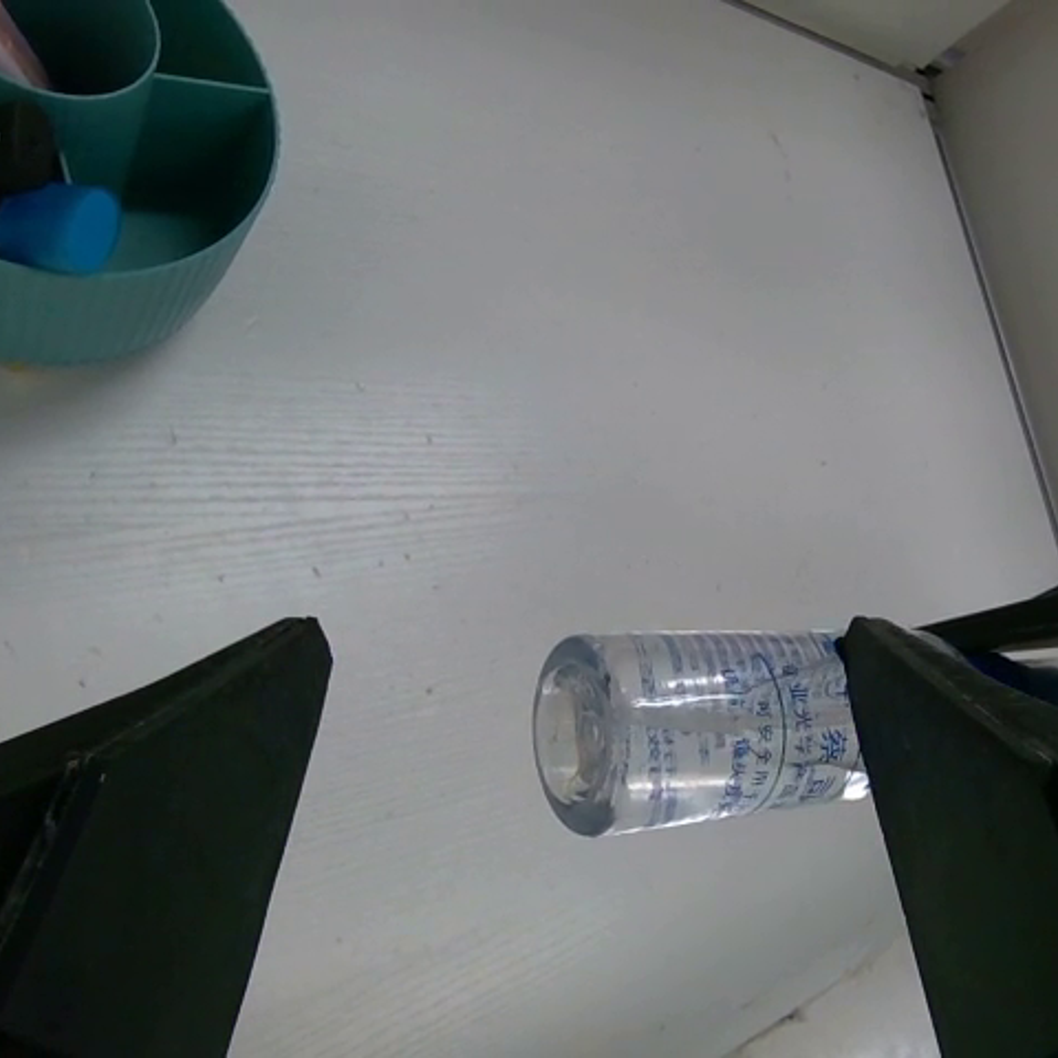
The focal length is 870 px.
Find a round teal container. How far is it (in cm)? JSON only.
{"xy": [162, 115], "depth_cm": 30.2}
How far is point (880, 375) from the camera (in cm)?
68.3
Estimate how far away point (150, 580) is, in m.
0.34
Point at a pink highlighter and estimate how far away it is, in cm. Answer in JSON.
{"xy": [16, 65], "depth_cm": 25.0}
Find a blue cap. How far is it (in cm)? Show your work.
Location: (60, 225)
Endpoints: (51, 269), (61, 184)
Span in the image = sqrt((61 - 51)**2 + (269 - 184)**2) = 86 px
Physical span ~ 2.4 cm
Distance from the camera = focal length * physical span / span in the image = 870 * 2.4 / 86 = 24.3 cm
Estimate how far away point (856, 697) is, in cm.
14.4
